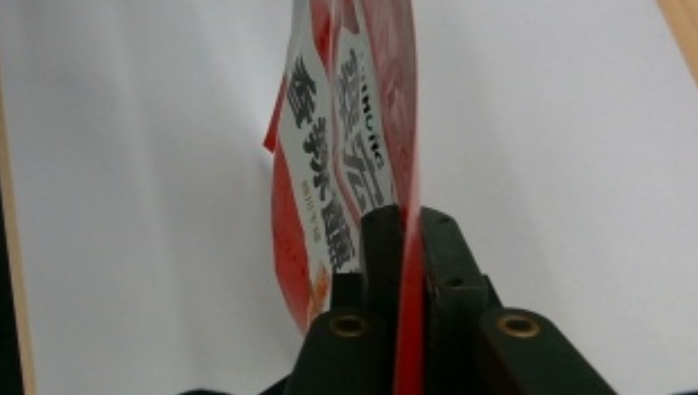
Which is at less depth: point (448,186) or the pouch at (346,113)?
Measured from the camera, the closer of point (448,186) and the pouch at (346,113) is the pouch at (346,113).
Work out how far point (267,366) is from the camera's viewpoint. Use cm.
The depth of point (267,366) is 26.1 cm.
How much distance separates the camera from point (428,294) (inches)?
The camera is separated from point (428,294) by 3.1 in.
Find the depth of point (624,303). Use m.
Measured from the camera, point (624,303) is 0.320 m away.
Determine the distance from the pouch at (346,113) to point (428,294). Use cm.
The estimated distance from point (428,294) to the pouch at (346,113) is 7.2 cm.
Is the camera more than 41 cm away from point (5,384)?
no
